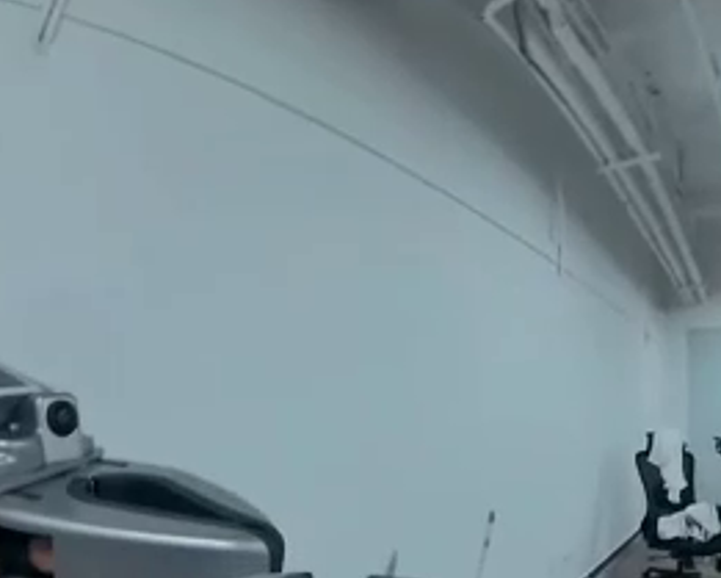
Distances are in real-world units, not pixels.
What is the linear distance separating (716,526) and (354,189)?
109.89 inches

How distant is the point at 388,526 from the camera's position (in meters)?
1.21

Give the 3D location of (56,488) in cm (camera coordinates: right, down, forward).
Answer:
(-11.0, 6.8, 11.8)

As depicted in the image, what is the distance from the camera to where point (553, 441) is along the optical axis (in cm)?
194.7

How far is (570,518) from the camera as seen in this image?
1.97 meters

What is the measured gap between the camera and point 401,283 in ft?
4.79

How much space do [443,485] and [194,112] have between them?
57.73 inches

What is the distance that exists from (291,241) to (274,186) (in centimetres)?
17.3

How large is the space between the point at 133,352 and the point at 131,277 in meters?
0.18

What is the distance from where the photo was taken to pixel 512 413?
1.74 metres

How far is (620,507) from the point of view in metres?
2.44

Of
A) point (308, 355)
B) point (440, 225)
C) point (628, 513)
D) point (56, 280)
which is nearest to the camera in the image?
point (56, 280)

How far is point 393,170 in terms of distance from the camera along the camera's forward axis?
1551 mm

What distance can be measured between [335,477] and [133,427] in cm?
58.8

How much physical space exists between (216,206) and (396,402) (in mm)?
819

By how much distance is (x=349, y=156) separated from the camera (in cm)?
142.8

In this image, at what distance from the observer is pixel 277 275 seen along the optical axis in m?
1.16

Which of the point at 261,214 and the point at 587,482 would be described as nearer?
the point at 261,214

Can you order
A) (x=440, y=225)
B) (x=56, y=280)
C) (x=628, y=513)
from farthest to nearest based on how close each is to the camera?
(x=628, y=513) → (x=440, y=225) → (x=56, y=280)

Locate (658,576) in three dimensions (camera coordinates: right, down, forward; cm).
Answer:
(193.2, 174.1, 192.8)

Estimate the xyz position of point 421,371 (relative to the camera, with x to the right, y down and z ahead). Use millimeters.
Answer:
(216, 289, 1435)

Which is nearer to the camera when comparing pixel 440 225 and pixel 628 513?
pixel 440 225
